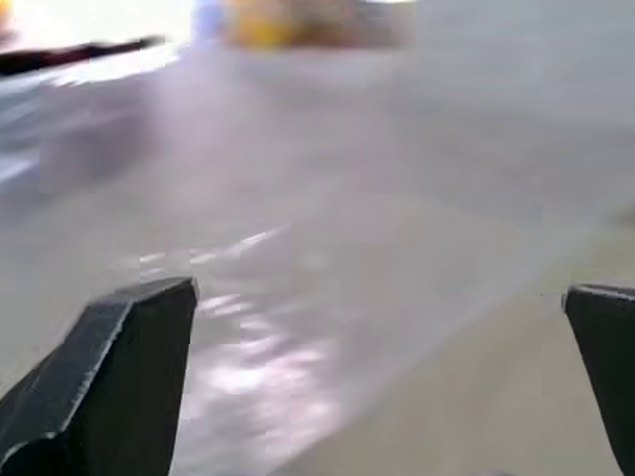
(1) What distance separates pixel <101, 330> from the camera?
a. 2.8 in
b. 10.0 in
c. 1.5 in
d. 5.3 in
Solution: a
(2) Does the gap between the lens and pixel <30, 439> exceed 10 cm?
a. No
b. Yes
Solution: a
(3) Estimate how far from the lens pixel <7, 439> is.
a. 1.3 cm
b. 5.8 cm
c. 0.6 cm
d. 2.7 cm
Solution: b
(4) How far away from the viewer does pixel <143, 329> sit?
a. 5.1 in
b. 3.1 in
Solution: b
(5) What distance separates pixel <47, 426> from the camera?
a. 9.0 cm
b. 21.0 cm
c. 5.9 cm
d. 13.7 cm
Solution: c
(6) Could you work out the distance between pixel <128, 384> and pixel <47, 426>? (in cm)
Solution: 1.3 cm
